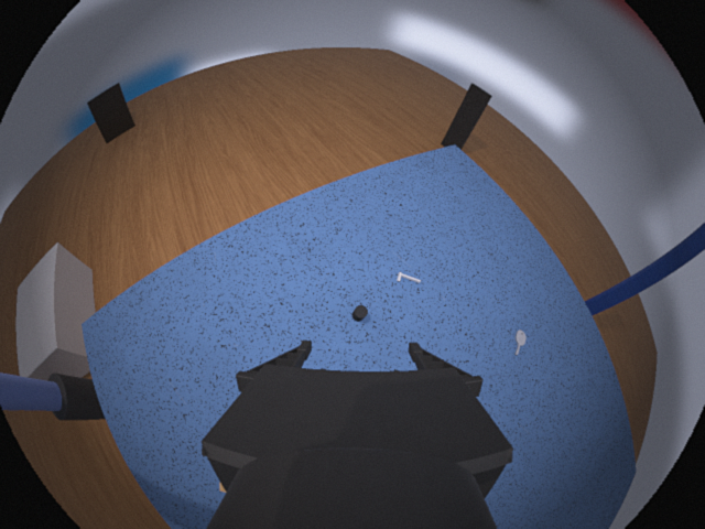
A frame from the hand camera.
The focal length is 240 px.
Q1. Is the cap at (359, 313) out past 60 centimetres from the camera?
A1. no

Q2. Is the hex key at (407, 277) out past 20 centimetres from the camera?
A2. yes

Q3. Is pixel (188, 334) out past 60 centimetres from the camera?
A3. no

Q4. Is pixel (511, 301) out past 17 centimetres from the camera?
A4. yes

